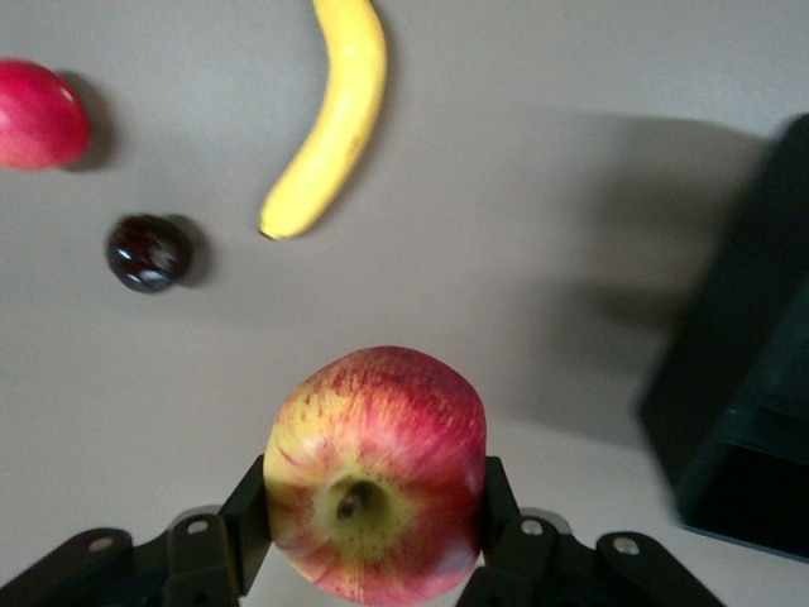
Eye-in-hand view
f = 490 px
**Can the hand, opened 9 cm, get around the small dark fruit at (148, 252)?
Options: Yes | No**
Yes

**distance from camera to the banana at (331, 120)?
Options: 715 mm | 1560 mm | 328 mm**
328 mm

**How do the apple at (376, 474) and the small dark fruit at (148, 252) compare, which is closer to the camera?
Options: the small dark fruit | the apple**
the apple

